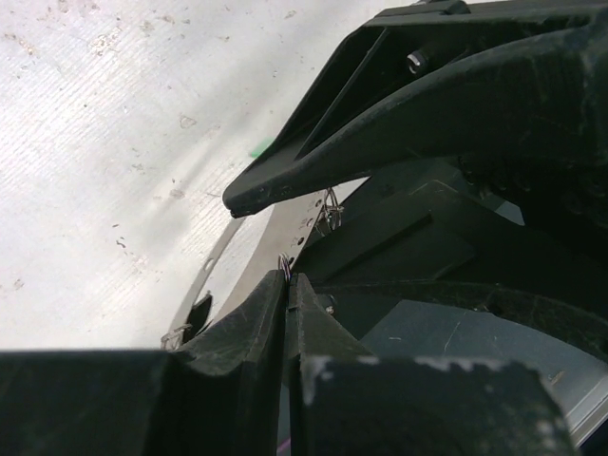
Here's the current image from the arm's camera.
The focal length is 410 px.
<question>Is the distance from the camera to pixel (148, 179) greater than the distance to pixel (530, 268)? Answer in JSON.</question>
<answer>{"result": true}</answer>
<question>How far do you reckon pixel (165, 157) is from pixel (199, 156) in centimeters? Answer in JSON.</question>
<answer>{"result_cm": 2.6}</answer>
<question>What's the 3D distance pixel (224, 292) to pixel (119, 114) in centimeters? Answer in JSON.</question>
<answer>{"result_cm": 17.4}</answer>
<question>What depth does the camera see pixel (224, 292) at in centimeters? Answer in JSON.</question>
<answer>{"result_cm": 38.0}</answer>
